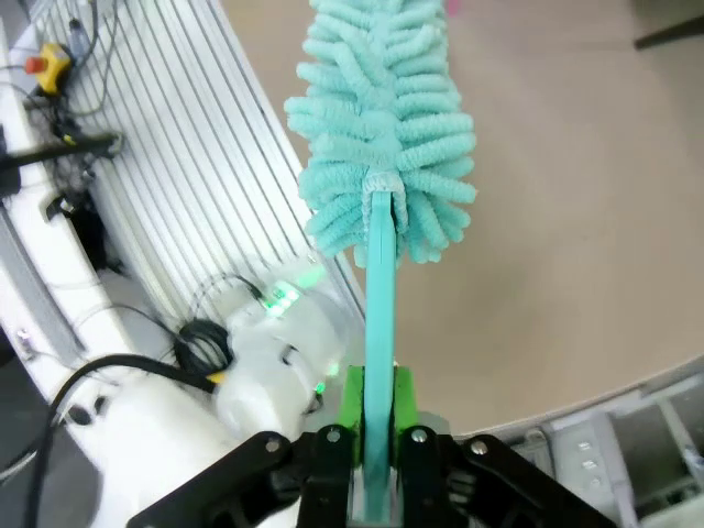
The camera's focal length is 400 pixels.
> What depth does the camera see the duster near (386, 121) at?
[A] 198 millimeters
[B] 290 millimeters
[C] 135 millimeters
C
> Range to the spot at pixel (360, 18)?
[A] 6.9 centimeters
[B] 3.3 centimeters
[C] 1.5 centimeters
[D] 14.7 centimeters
D
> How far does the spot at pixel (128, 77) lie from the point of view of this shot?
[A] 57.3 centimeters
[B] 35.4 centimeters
A
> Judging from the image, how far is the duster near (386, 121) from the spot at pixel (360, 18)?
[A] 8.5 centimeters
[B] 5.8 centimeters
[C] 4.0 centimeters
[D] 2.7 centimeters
B
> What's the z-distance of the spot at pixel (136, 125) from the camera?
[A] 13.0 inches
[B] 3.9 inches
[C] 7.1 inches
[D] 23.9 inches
D
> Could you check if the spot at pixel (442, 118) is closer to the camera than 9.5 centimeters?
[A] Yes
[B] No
B
